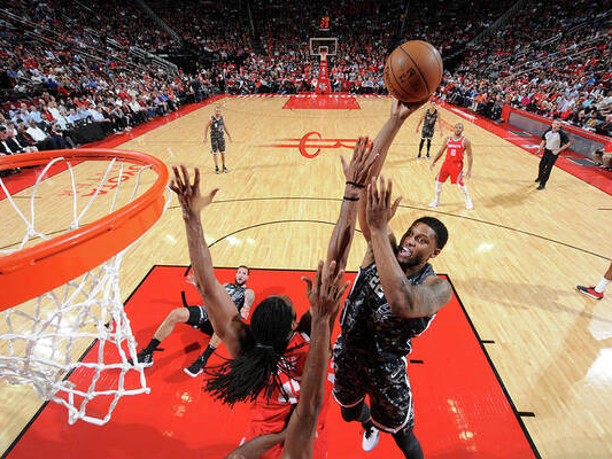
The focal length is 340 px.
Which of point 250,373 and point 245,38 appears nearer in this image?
point 250,373

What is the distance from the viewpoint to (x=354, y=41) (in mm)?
28818

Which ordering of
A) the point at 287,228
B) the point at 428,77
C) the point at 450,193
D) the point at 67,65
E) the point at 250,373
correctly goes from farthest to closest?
the point at 67,65 → the point at 450,193 → the point at 287,228 → the point at 428,77 → the point at 250,373

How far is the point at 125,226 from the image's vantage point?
1746 mm

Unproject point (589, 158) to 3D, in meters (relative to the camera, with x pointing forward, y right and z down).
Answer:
(9.43, 7.80, -1.94)

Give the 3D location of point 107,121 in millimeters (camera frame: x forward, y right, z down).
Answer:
(11712, -6844, -3737)

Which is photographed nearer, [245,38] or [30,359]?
[30,359]

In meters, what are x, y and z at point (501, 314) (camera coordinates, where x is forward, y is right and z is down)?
(3.87, 2.20, 0.97)

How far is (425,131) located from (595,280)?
5574mm

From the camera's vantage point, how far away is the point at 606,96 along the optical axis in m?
12.2

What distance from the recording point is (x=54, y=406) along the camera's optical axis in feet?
9.32

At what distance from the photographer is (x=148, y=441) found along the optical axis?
8.52ft

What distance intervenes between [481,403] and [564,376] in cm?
95

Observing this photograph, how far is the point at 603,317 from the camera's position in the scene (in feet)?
12.6

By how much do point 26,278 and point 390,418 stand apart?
2045 mm

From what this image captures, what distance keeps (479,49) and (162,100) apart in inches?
898

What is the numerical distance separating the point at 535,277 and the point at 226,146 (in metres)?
8.63

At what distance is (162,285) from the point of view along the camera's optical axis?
424 cm

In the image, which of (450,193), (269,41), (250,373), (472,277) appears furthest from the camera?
(269,41)

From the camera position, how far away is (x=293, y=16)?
103 feet

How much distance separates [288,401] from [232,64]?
2878cm

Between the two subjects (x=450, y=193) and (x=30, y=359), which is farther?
(x=450, y=193)

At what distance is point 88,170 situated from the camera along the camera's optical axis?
8.21 m
